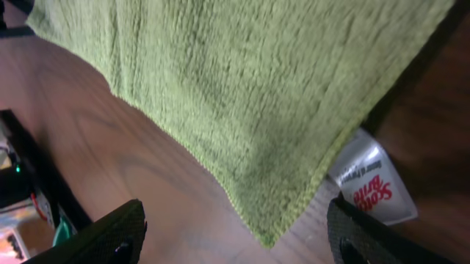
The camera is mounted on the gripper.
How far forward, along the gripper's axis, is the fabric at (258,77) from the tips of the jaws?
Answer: 0.030 metres
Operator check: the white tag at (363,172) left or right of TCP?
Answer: right
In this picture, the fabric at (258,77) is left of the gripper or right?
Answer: right
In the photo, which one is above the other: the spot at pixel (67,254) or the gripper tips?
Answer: the gripper tips
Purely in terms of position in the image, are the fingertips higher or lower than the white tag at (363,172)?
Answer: lower
